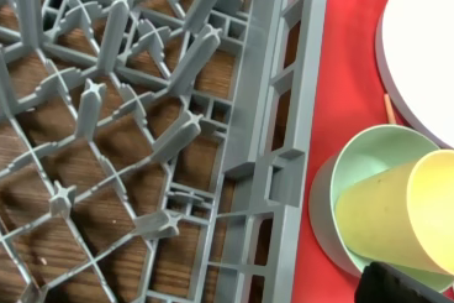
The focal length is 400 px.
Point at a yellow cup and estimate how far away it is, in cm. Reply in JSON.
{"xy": [422, 215], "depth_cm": 23.7}
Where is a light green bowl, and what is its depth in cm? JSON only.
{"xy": [386, 146], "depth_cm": 31.1}
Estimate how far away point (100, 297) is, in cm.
25.6
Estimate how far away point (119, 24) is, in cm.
22.5
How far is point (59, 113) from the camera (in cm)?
28.1
